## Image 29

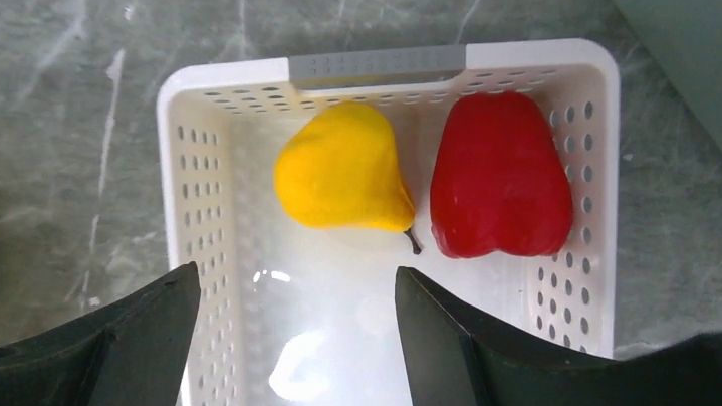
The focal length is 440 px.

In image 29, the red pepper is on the right.
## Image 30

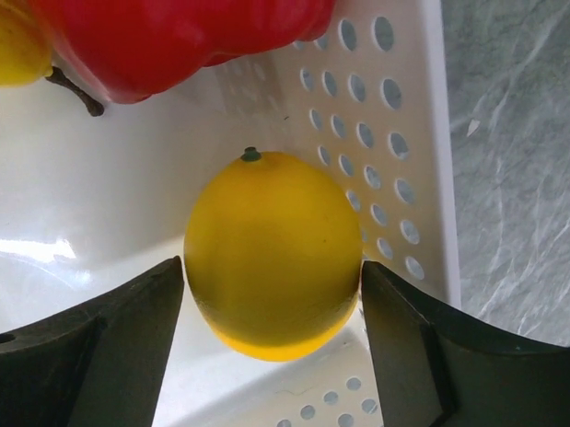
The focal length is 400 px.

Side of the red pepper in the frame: left.
